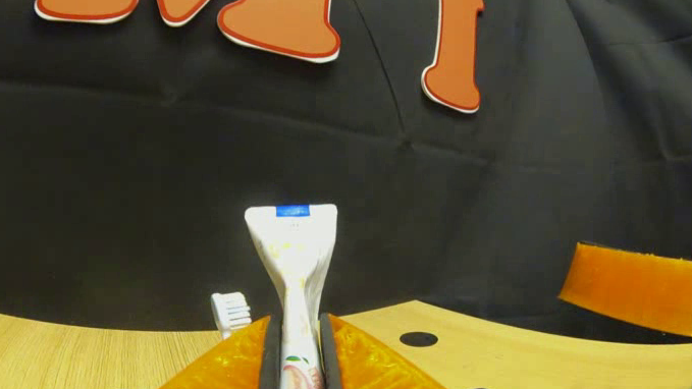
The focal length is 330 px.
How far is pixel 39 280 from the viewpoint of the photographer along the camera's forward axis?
0.748 feet

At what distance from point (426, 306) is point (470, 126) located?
1.304 ft

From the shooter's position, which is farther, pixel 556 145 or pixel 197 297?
pixel 556 145

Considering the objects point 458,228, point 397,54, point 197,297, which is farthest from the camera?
point 458,228

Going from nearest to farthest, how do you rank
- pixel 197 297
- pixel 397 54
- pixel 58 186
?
pixel 58 186
pixel 197 297
pixel 397 54

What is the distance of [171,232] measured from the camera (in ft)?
1.03

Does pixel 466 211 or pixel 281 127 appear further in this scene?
pixel 466 211

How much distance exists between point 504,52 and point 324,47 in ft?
1.66

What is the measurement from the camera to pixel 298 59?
353 mm

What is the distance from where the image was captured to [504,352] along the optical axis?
16.49 inches

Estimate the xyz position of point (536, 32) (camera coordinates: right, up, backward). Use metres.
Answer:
(0.539, 0.476, -0.668)

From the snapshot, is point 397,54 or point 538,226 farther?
point 538,226

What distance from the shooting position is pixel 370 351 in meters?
0.10

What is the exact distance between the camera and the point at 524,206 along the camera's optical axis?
709 millimetres

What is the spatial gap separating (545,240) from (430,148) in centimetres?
44.9

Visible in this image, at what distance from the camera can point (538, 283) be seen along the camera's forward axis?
67.3 cm

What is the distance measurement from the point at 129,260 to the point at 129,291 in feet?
0.15

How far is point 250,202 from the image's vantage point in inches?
14.45

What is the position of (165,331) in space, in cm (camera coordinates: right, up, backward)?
(-22.3, -20.7, -33.9)

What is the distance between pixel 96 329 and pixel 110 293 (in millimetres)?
79

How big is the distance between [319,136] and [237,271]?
212 millimetres

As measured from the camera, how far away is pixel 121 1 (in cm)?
21.5

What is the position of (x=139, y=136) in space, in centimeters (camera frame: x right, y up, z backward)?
(-20.5, 6.4, -27.3)
